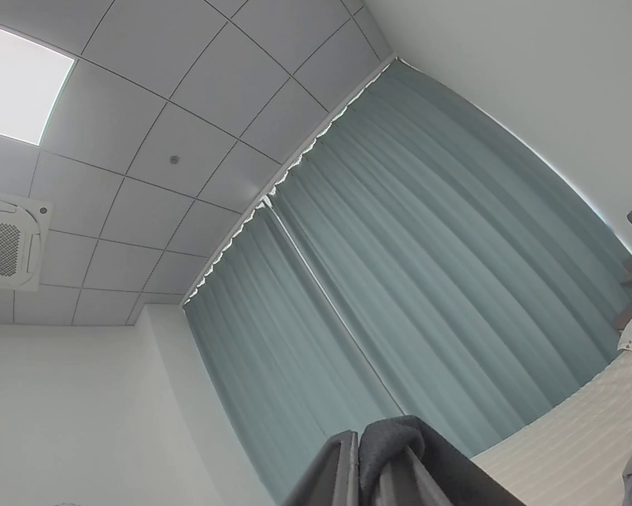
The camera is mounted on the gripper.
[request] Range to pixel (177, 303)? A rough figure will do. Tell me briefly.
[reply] About 10 ft.
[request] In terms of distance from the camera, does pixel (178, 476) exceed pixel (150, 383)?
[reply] no
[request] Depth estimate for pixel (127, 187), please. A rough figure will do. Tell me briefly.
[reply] Depth: 6 ft.
